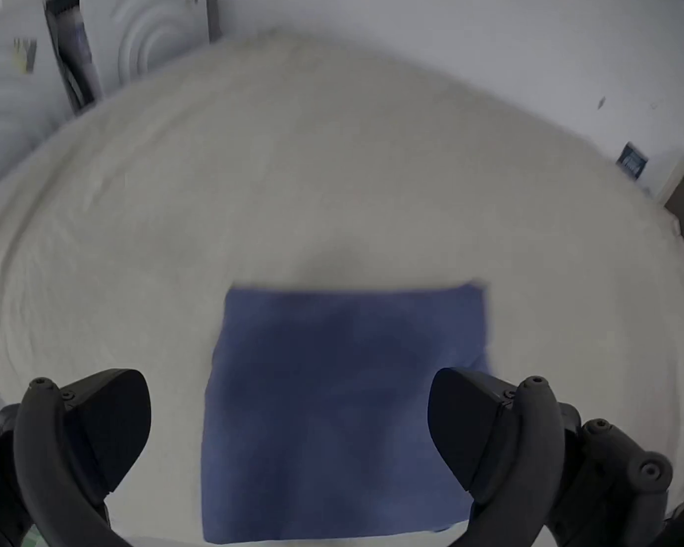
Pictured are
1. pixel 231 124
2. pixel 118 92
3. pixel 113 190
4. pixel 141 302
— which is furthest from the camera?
pixel 118 92

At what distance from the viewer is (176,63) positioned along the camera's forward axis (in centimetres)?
53.2

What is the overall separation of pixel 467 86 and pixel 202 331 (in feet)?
3.551

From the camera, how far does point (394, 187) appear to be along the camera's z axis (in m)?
0.356

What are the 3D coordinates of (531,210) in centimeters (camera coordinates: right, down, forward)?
(31.9, -9.1, 39.7)

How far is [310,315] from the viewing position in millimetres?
239

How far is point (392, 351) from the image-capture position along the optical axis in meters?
0.239

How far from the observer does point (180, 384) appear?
0.635 ft

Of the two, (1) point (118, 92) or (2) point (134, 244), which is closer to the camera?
(2) point (134, 244)

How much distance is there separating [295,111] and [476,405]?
490 mm

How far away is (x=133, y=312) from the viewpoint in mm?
212

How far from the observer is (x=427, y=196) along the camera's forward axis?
360 millimetres

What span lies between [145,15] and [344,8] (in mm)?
683

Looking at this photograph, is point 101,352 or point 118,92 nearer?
point 101,352

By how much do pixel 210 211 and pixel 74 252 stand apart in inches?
7.09

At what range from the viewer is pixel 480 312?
0.279 meters

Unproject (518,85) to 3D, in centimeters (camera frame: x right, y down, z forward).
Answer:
(67.8, -62.9, 73.9)

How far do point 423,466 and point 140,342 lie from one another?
260mm

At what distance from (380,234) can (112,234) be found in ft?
1.017

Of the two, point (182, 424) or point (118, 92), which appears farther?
point (118, 92)

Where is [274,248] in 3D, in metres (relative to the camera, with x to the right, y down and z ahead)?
(-0.068, -0.025, 0.277)

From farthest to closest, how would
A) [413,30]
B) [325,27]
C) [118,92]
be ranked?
[325,27] → [413,30] → [118,92]

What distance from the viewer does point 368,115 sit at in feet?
1.504
